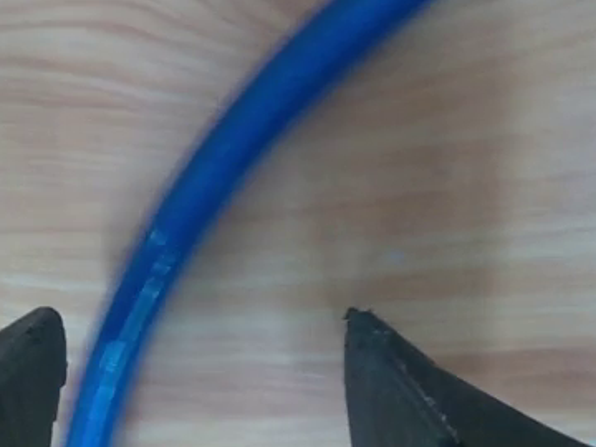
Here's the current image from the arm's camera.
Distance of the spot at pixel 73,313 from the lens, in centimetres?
Around 16.8cm

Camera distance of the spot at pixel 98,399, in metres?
Around 0.156m

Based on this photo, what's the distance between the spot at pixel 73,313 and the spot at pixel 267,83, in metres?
Around 0.077m

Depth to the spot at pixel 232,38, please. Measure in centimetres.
Around 14.1cm

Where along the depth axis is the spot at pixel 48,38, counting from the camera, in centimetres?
Around 14.9cm

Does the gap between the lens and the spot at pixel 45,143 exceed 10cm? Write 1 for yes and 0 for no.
1

